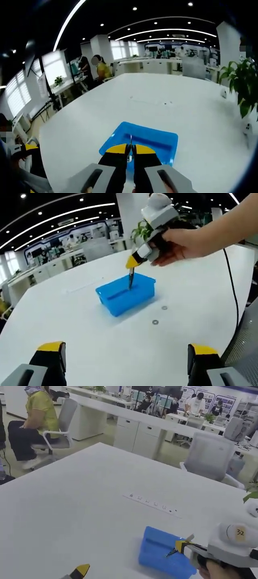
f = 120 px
Please tell me the depth of the blue plastic container at pixel x=139, y=296 as seen from the camera. (Unit: metres)
0.345 m
Work out how far pixel x=204, y=284 is from the camera's viewpoint. (Unit: metres)
0.374 m
Is it the case that pixel x=128, y=328 is closer to the camera than pixel x=169, y=366? True or false?
False
the depth at pixel x=133, y=347? (Unit: metres)
0.225 m
From where the camera sits, does pixel x=174, y=212 lie nearer than pixel x=72, y=298? True or false?
True
How far away from the viewer does pixel x=199, y=247 sit? (Unit: metres)
0.171 m
Not the pixel distance, the real one: how far is pixel x=204, y=284 from pixel x=199, y=247? (Unit: metres)
0.264 m
